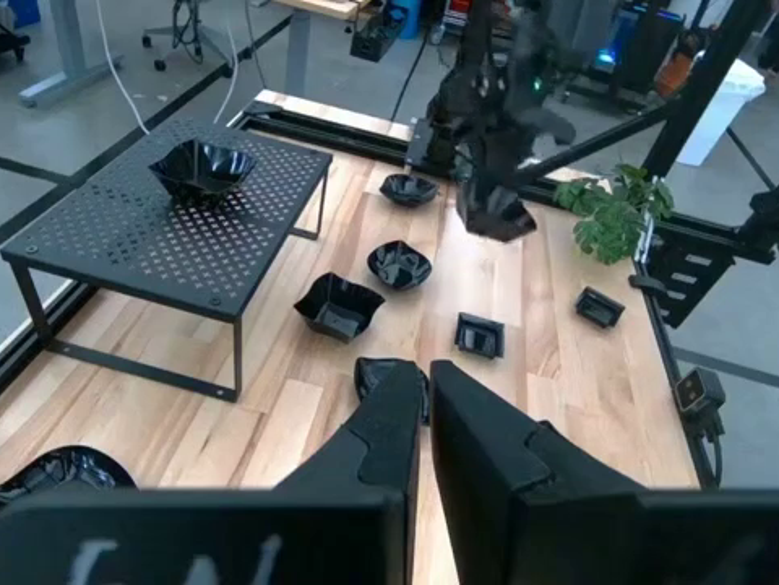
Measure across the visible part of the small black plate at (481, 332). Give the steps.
Actual size ~ 6.3 cm
Edges: (456, 329), (504, 343)
Size in the image = sqrt((504 - 456)**2 + (343 - 329)**2) = 50 px
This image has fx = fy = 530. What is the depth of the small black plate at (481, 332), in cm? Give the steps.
Depth = focal length * actual size / size in the image = 530 * 6.3 / 50 = 66.8 cm
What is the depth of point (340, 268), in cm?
72.3
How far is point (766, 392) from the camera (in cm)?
199.9
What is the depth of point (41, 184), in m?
2.063
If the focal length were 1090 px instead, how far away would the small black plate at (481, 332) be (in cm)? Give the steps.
Depth = focal length * actual size / size in the image = 1090 * 6.3 / 50 = 137.3 cm
